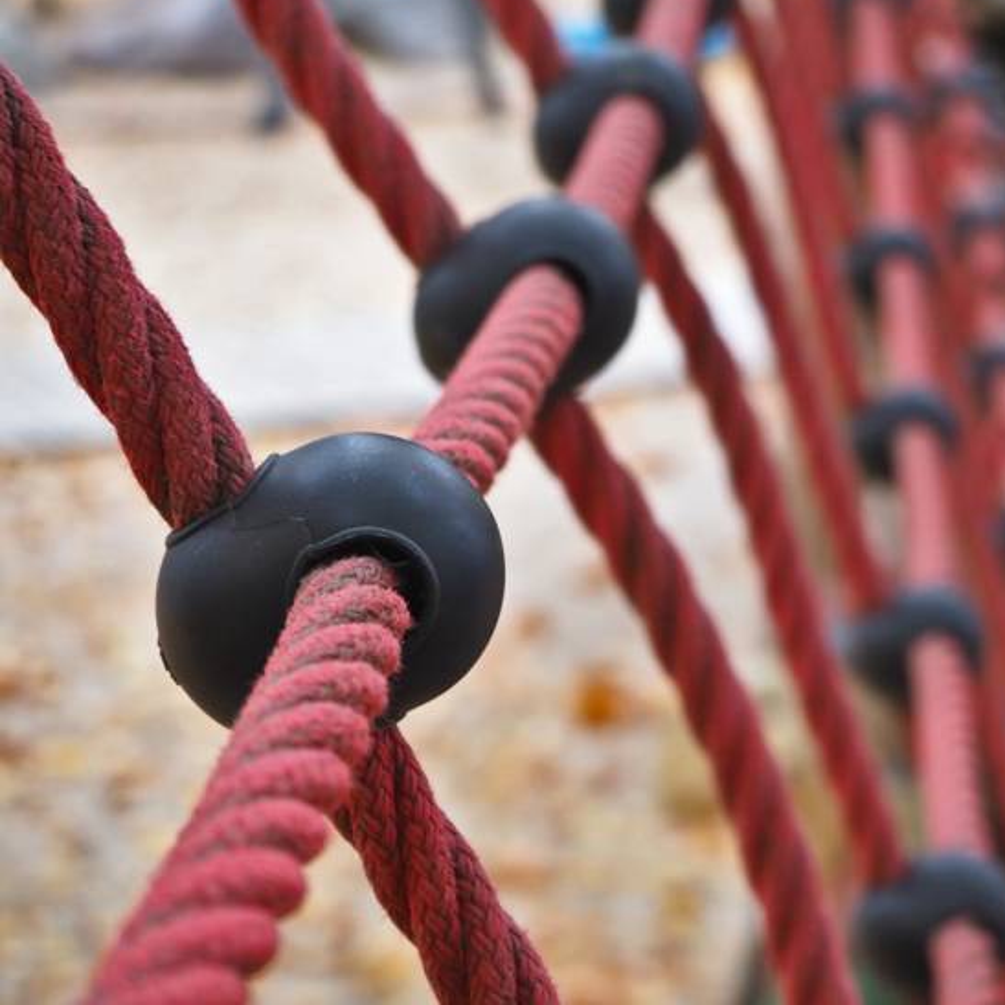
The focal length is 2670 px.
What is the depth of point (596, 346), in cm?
57.6
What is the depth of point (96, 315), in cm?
45.7
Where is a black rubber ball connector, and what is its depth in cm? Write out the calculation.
Position in the image: (322, 526)
Endpoints: (157, 607), (495, 526)
Size in pixels = sqrt((495 - 157)^2 + (607 - 526)^2) = 348 px
Actual size ≈ 5.9 cm
Depth = focal length * actual size / size in pixels = 2670 * 5.9 / 348 = 45.3 cm
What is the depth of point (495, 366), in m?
0.526
